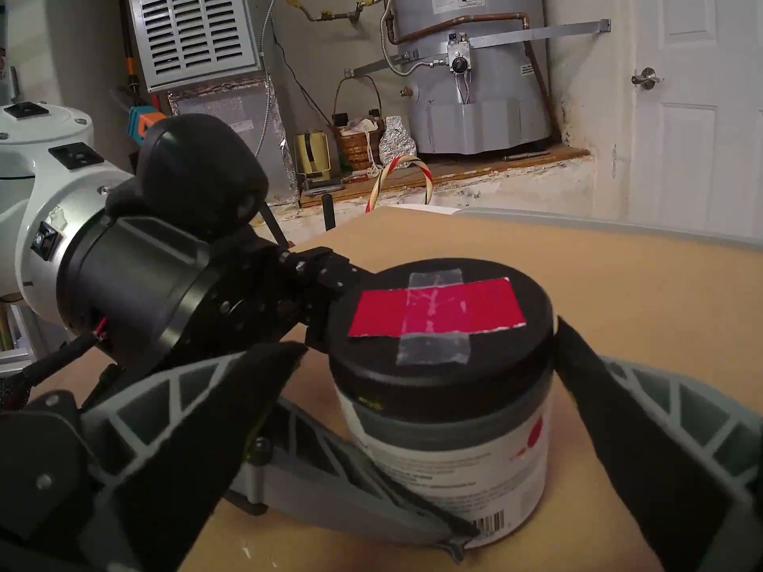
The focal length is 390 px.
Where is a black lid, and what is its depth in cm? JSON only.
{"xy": [509, 359], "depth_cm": 10.1}
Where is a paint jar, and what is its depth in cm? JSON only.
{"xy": [442, 345], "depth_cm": 10.8}
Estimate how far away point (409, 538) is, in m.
0.11
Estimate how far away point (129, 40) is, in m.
1.36
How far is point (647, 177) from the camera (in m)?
1.28
